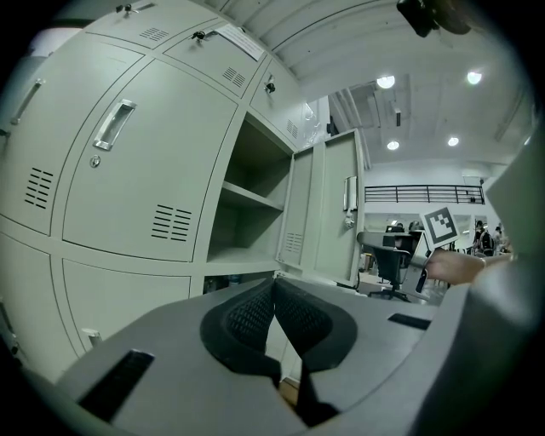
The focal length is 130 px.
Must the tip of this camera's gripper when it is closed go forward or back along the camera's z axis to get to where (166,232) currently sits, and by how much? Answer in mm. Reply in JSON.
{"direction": "forward", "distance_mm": 94}

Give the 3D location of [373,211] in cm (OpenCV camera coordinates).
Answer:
(524.7, -24.3, 577.2)

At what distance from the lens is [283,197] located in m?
0.533

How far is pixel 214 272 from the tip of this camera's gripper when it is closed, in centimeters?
23.4

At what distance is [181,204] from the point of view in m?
0.225

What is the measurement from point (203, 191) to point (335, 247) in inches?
13.98

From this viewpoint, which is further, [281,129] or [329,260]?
[281,129]

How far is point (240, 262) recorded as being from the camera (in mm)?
330

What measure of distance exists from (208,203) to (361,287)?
3031 millimetres

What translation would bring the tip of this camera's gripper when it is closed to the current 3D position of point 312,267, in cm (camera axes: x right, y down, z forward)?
(10.7, 10.0, 24.8)

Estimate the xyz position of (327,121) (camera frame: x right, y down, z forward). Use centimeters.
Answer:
(118.3, -207.7, 232.3)

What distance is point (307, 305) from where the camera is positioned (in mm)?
69

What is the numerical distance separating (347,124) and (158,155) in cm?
623.7

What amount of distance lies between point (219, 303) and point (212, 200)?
0.806 feet

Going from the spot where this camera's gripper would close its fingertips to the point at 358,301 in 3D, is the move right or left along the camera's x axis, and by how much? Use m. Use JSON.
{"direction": "right", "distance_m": 0.044}

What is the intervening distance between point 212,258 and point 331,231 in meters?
0.335

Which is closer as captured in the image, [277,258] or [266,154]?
[277,258]

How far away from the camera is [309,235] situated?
388mm

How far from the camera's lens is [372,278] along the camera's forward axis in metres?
2.515

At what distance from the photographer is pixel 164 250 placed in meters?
0.201

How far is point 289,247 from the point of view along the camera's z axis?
1.457 ft

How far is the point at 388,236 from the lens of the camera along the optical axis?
0.185 metres

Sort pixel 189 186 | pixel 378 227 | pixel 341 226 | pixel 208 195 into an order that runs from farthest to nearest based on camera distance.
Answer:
pixel 378 227
pixel 341 226
pixel 208 195
pixel 189 186

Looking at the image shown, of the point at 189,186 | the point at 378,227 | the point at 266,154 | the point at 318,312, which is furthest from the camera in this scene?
the point at 378,227

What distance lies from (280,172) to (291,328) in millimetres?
573

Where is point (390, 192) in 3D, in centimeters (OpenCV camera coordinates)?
(608.2, -121.6, 528.6)

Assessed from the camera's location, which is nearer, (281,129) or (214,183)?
(214,183)
